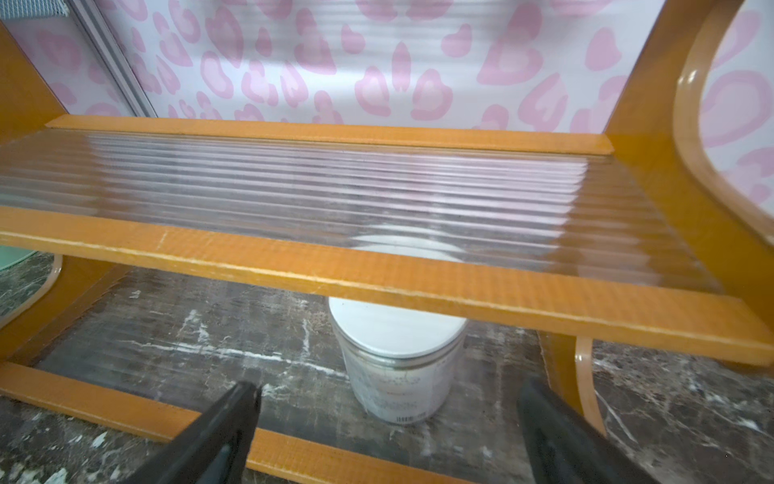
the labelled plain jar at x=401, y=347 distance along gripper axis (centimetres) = 4
